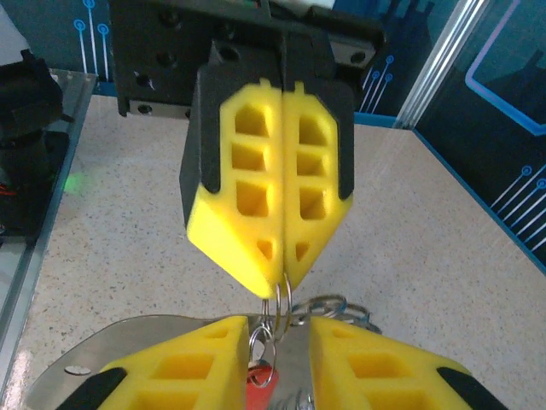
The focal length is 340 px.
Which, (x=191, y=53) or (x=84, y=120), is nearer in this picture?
(x=191, y=53)

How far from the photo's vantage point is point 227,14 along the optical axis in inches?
3.98

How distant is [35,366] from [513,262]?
25.40 inches

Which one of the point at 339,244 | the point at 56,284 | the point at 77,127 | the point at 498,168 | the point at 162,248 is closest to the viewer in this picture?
the point at 56,284

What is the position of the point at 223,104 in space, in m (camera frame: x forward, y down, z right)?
(0.096, -0.030, -0.014)

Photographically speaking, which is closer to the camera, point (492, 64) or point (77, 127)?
point (77, 127)

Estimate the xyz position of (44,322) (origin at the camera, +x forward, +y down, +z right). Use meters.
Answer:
(0.299, 0.103, -0.208)

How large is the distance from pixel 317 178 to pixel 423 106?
2.814ft

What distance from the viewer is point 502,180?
2.136 ft

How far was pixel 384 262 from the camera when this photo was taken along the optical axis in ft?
1.52

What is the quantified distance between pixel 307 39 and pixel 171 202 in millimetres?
368

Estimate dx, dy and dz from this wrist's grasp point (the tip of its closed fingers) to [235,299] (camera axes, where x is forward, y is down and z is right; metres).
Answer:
(0.273, 0.065, -0.043)

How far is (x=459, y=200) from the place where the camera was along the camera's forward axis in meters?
0.64

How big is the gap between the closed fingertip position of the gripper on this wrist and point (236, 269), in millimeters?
23

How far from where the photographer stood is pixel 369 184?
59.8 cm

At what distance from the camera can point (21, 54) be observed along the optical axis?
312 millimetres

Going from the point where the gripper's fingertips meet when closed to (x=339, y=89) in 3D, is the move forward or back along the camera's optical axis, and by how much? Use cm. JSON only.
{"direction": "forward", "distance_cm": 1.9}

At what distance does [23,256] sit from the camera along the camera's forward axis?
339 millimetres

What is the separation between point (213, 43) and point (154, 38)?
1.9 cm

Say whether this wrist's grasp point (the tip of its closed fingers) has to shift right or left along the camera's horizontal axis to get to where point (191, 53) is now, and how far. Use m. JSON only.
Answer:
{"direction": "left", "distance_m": 0.029}

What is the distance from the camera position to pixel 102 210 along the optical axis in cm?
40.7

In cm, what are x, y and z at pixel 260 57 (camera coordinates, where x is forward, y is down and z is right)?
(10.6, -4.8, -0.4)

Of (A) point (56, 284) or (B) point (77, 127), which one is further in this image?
(B) point (77, 127)

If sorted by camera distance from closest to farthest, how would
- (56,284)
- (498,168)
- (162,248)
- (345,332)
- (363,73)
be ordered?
(345,332) → (363,73) → (56,284) → (162,248) → (498,168)

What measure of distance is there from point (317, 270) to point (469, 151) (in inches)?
20.23

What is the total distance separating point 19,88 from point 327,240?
354mm

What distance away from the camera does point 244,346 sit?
0.08 m
